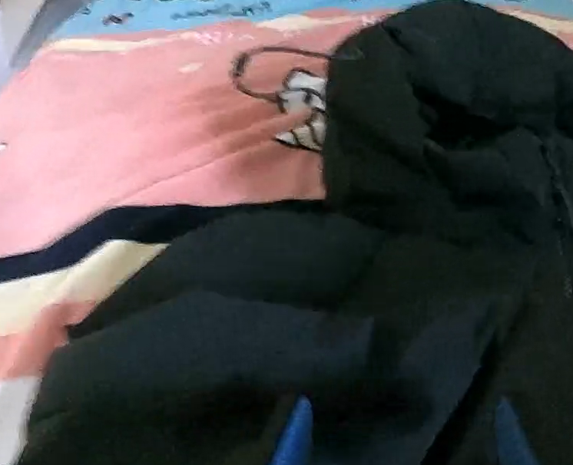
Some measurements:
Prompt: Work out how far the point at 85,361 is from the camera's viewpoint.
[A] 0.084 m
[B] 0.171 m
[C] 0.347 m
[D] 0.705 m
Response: [B]

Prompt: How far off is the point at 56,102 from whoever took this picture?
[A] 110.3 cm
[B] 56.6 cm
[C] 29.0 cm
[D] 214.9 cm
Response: [B]

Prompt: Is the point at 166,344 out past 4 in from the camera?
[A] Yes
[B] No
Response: [A]

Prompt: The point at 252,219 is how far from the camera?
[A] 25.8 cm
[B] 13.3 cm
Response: [A]

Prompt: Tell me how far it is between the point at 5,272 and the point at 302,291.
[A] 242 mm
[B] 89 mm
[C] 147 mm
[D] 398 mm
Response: [A]

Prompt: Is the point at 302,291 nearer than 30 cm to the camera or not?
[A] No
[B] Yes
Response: [B]

